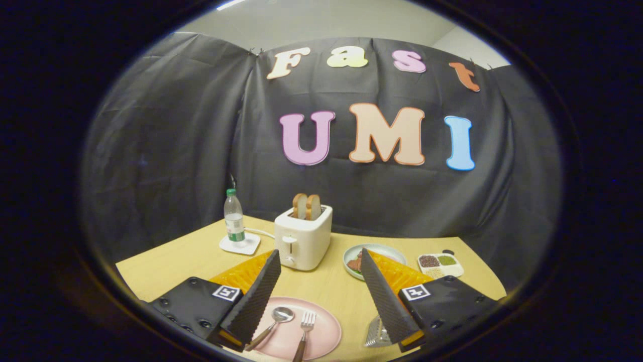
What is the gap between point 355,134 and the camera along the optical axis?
27.59 inches

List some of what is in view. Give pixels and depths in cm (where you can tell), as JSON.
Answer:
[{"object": "spoon", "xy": [283, 313]}, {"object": "table", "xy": [321, 287], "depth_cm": 34.4}, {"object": "wire holder", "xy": [377, 334]}, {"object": "plate", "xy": [326, 332]}, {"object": "coaster", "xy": [239, 245], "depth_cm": 48.7}, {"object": "fork", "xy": [306, 326]}]

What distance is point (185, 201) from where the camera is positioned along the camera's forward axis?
27.55 inches

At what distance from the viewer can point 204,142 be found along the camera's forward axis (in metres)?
0.746

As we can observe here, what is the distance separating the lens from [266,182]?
2.900 ft

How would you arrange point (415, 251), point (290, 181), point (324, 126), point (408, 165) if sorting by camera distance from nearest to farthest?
1. point (415, 251)
2. point (408, 165)
3. point (324, 126)
4. point (290, 181)

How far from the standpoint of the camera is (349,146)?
2.359 feet

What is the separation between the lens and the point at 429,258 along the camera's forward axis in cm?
41.0

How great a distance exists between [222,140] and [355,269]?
1.026 meters

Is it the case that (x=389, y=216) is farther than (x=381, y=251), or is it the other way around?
(x=389, y=216)

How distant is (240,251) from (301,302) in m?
0.305

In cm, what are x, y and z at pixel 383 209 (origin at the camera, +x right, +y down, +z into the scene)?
(26.5, 11.8, 71.0)

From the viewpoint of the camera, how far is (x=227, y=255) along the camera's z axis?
0.424m

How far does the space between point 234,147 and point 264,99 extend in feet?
1.282

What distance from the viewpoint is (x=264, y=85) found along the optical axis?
32.01 inches

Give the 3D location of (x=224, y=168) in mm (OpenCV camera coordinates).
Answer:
(-615, -135, 876)

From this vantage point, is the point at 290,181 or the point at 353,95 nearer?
the point at 353,95

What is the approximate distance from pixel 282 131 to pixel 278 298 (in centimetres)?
83.5
